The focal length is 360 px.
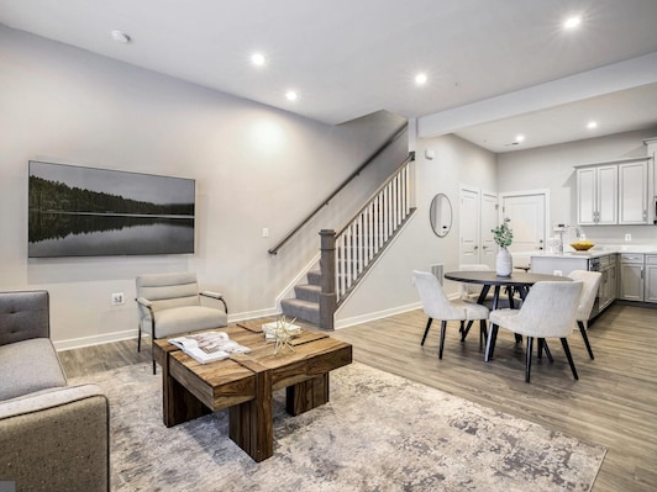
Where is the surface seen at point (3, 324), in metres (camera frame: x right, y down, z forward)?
(-2.16, 0.53, 2.36)

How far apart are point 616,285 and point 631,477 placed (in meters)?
5.31

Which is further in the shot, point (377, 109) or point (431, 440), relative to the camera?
point (377, 109)

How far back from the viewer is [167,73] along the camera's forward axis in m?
4.05

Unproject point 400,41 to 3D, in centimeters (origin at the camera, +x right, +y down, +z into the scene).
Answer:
(68, -193, 339)

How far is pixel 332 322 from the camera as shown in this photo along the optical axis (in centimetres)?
436

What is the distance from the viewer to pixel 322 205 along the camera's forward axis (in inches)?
221

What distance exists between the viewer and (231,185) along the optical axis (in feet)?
15.3

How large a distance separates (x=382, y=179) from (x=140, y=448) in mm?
5698

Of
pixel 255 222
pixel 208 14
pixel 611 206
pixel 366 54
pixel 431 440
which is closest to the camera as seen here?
pixel 431 440

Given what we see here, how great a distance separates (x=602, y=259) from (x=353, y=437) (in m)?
4.93

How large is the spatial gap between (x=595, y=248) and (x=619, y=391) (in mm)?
4823

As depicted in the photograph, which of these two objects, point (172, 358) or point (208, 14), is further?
point (208, 14)

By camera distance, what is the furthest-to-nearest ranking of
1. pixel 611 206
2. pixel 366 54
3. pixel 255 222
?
pixel 611 206, pixel 255 222, pixel 366 54

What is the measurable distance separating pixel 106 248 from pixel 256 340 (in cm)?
231

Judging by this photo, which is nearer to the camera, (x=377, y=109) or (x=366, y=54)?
(x=366, y=54)

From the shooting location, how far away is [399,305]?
526cm

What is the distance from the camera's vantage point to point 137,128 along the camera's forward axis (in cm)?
392

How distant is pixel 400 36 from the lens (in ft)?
10.9

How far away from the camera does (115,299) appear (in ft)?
12.5

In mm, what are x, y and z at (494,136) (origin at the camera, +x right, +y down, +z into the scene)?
(3029, -2006, 6588)

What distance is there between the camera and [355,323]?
461 cm

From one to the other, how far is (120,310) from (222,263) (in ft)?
4.12
